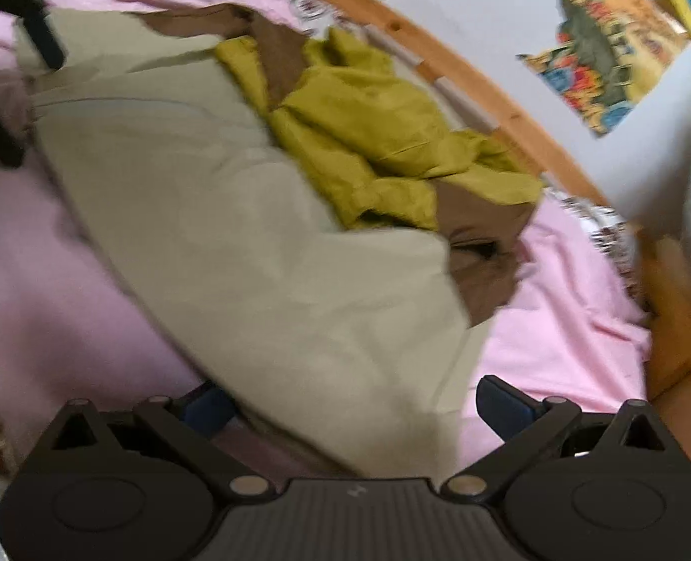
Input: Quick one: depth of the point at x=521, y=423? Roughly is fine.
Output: around 9cm
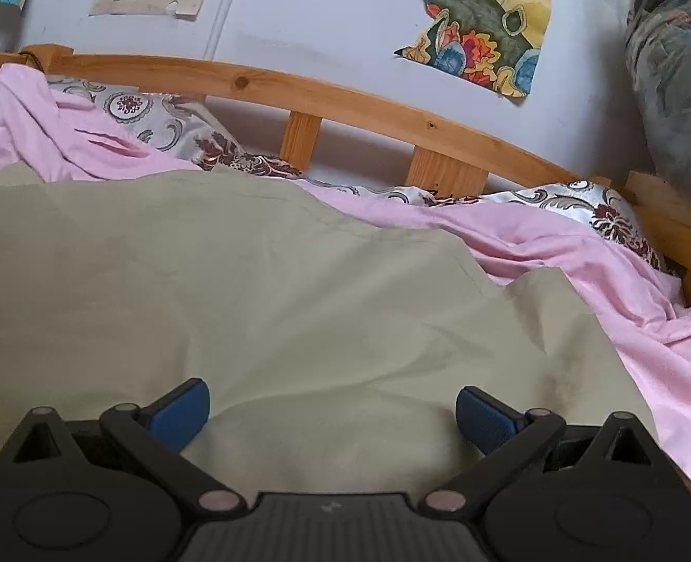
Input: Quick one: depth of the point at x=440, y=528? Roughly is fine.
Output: around 5cm
